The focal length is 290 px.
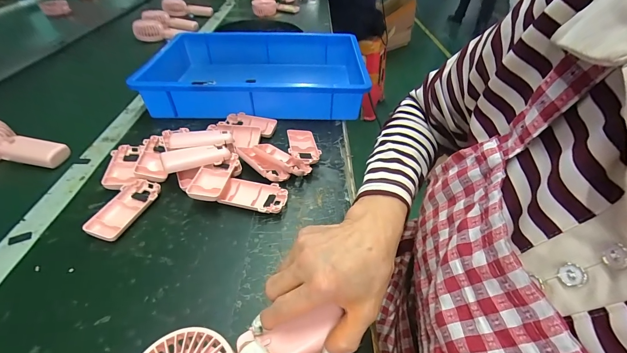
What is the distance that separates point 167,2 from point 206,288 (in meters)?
1.200

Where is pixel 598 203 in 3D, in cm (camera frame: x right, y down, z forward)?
(15.1, 1.4, 15.2)

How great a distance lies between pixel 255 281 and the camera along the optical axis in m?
0.326

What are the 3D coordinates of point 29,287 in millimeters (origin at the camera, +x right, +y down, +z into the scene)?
(-304, 119, 310)

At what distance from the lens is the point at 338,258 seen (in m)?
0.224

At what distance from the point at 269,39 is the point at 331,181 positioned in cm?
48.3

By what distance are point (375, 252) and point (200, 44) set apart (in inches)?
27.16

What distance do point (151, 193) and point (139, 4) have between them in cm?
132.4

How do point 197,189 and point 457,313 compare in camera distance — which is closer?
point 457,313

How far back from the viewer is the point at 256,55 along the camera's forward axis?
75.3cm

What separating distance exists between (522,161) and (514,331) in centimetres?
10.7

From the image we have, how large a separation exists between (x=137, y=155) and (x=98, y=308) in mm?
253

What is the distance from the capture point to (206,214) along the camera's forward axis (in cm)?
39.2

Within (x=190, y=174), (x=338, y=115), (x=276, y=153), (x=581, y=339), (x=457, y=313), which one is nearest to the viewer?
(x=581, y=339)

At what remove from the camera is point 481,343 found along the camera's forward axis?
17.6cm

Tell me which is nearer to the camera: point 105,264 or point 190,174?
point 105,264

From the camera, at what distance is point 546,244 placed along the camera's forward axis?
168 millimetres

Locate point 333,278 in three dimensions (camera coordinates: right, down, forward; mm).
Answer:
(14, 75, 212)

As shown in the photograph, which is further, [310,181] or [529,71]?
[310,181]

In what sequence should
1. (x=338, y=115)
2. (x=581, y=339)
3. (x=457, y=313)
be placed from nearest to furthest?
(x=581, y=339) → (x=457, y=313) → (x=338, y=115)

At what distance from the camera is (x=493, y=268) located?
0.175m

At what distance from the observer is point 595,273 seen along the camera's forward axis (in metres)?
0.148

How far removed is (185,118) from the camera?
0.562m
